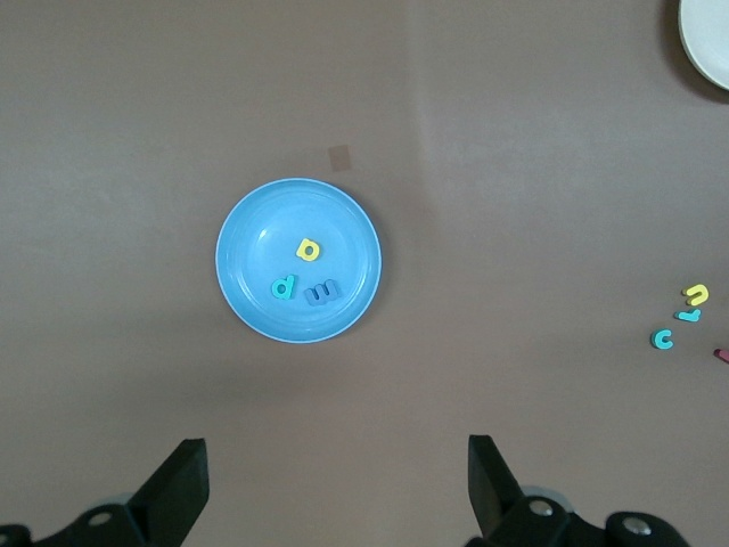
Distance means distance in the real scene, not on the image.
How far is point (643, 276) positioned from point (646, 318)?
2.14 inches

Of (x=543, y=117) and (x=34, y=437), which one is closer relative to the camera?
(x=543, y=117)

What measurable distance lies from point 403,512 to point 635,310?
40.0 centimetres

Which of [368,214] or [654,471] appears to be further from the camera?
[654,471]

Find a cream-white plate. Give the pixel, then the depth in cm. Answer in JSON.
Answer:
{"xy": [711, 40], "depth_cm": 50.7}

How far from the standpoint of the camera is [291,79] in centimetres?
52.5

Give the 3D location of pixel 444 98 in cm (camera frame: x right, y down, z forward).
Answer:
(9.2, -21.5, 52.5)

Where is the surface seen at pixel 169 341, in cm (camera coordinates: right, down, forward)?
(-25.6, 8.1, 56.6)

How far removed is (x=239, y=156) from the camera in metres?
0.536

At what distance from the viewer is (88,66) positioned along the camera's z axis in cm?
52.6

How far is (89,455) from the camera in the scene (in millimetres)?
585

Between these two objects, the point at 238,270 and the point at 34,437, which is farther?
the point at 34,437

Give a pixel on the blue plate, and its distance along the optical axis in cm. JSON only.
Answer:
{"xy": [254, 239], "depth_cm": 54.4}

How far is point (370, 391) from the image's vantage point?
1.870 feet

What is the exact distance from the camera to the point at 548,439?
22.64 inches

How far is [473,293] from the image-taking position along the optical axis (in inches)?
21.77

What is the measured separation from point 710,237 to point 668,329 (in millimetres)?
124

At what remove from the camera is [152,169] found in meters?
0.540

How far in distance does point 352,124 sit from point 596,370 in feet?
1.432
